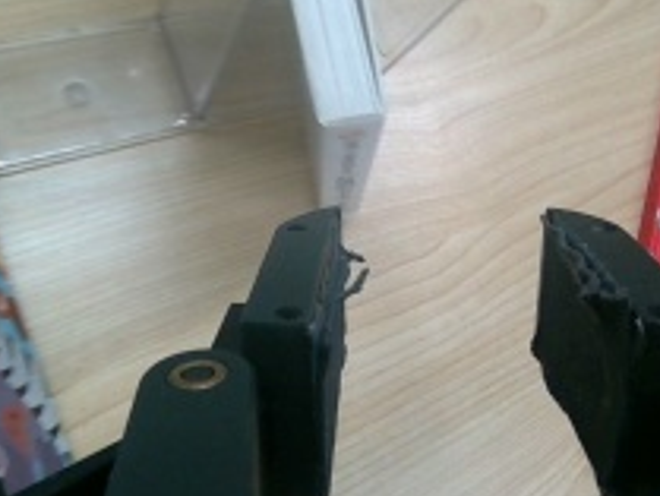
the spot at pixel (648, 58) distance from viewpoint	0.37 metres
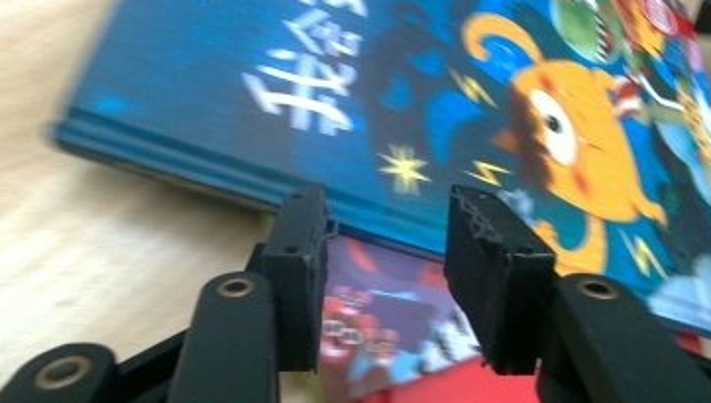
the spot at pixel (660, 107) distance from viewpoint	0.23 metres
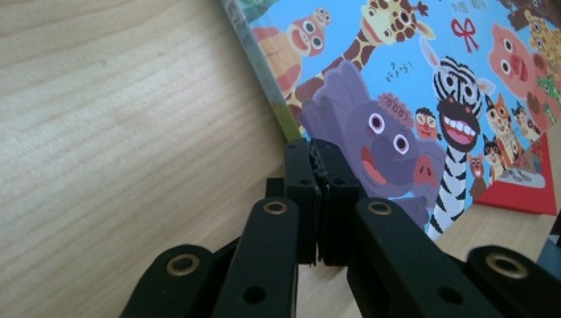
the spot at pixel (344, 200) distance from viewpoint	0.08 metres
